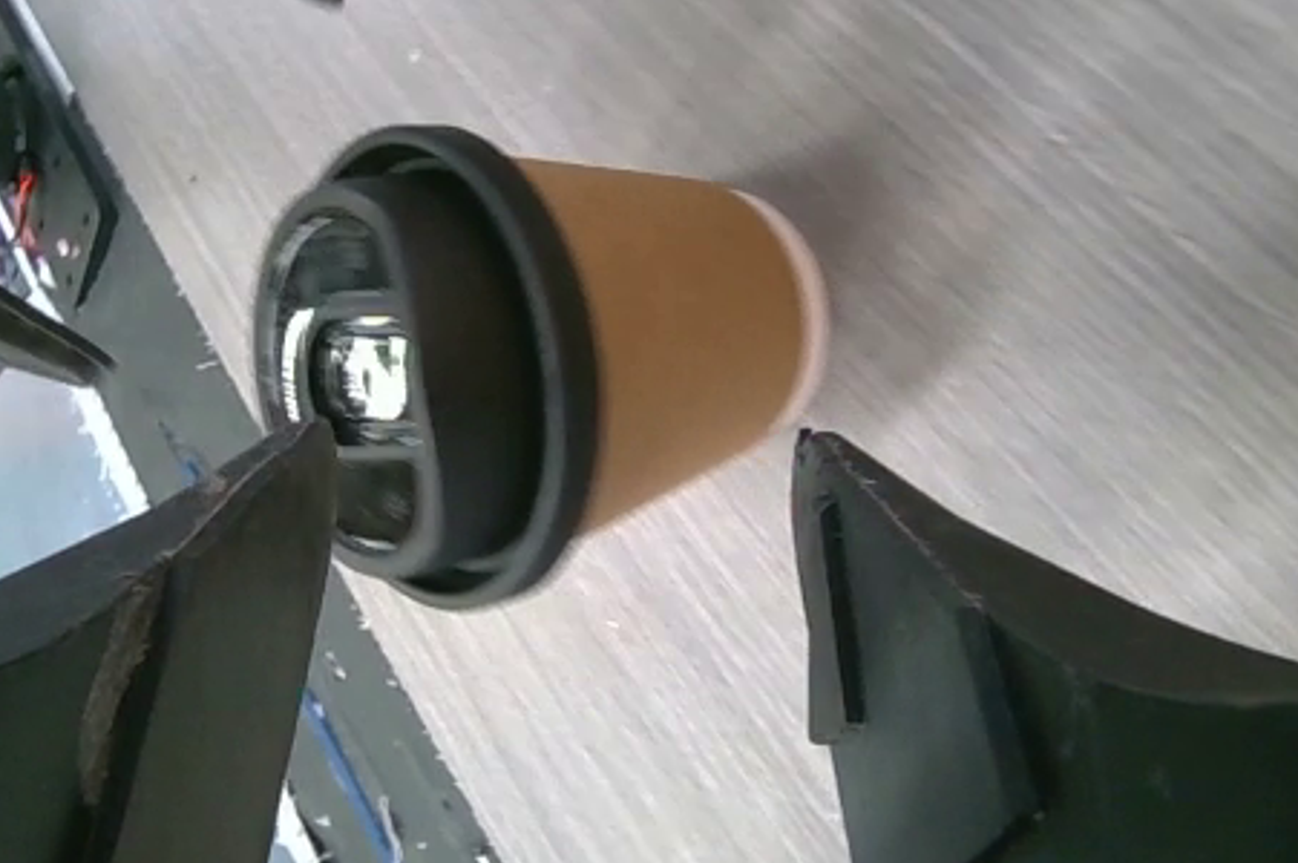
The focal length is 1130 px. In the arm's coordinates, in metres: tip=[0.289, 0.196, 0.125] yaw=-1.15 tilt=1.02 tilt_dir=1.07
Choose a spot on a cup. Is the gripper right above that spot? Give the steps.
Cup: at (531, 346)
Where the gripper would land: (951, 361)
Error right in the picture ≈ -0.024 m
Error up in the picture ≈ 0.010 m
Picture right, in the arm's axes = (cos(yaw), sin(yaw)) = (cos(-1.15), sin(-1.15)) = (0.408, -0.913)
Picture up, in the arm's axes = (-sin(yaw), cos(yaw)) = (0.913, 0.408)
Move = error right × picture right + error up × picture up = -0.024 × (0.408, -0.913) + 0.010 × (0.913, 0.408) = (-0.001, 0.026) m
New position = tip + move = (0.289, 0.196) + (-0.001, 0.026) = (0.288, 0.222) m
Length of the move = √((-0.001)² + 0.026²) = 0.026 m
Lined up (within 0.02 m)? 0.026 ≥ 0.02, so no
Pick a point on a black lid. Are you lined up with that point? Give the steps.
Black lid: at (421, 326)
Where the gripper would land: (951, 361)
Error right in the picture ≈ -0.032 m
Error up in the picture ≈ 0.013 m
Picture right, in the arm's axes = (cos(yaw), sin(yaw)) = (cos(-1.15), sin(-1.15)) = (0.408, -0.913)
Picture up, in the arm's axes = (-sin(yaw), cos(yaw)) = (0.913, 0.408)
Move = error right × picture right + error up × picture up = -0.032 × (0.408, -0.913) + 0.013 × (0.913, 0.408) = (-0.001, 0.035) m
New position = tip + move = (0.289, 0.196) + (-0.001, 0.035) = (0.288, 0.231) m
Length of the move = √((-0.001)² + 0.035²) = 0.035 m
Lined up (within 0.02 m)? 0.035 ≥ 0.02, so no
